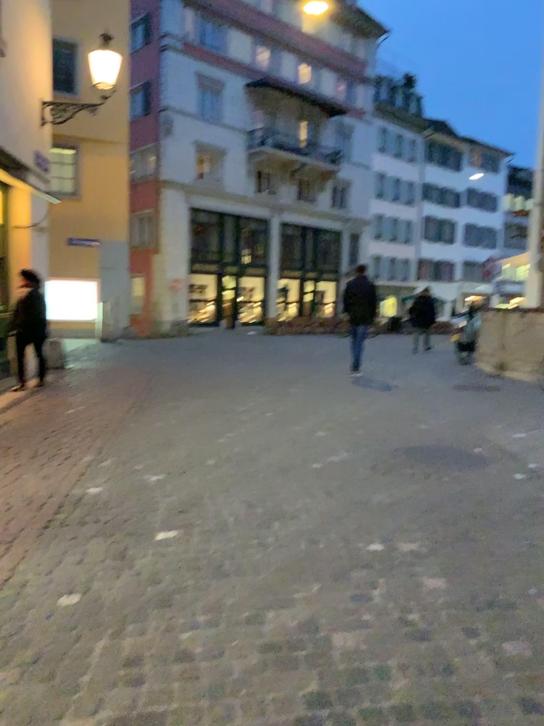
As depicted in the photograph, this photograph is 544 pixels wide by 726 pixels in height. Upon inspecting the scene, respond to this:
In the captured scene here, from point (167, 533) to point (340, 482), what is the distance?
1399 millimetres

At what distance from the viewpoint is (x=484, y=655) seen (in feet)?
7.21

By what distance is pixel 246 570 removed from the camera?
2875 mm

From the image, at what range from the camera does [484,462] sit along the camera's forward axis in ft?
16.3

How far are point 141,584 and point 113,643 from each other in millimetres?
468

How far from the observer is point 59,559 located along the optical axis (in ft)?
9.98

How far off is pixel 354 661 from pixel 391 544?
1107 mm

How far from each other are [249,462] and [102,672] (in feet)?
8.63

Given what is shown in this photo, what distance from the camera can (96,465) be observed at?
4.59 metres

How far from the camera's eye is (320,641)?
2.27 metres

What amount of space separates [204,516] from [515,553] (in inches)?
68.4

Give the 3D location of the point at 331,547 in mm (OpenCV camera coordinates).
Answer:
(317, 1004, 3135)

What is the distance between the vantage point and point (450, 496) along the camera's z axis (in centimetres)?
405

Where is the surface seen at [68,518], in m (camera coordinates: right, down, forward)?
(-1.20, 0.97, 3.56)

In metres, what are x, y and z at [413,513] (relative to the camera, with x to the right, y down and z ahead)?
(0.88, 0.97, 3.68)

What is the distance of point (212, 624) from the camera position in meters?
2.40

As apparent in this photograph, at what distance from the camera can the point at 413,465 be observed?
4.73m
